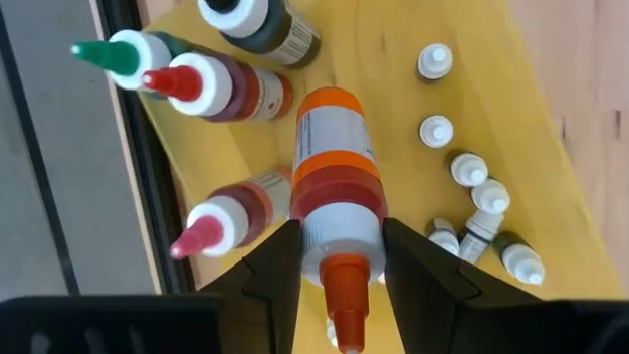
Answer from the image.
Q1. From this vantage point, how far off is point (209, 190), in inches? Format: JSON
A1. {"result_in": 10.3}

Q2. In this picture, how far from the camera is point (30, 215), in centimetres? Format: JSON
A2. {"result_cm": 154.2}

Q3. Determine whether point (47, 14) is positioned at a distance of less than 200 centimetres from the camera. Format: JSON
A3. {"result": true}

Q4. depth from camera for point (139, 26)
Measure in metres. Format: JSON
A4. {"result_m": 0.256}

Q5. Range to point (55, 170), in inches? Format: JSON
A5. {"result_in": 49.3}

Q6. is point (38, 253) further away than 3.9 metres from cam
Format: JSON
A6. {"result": false}

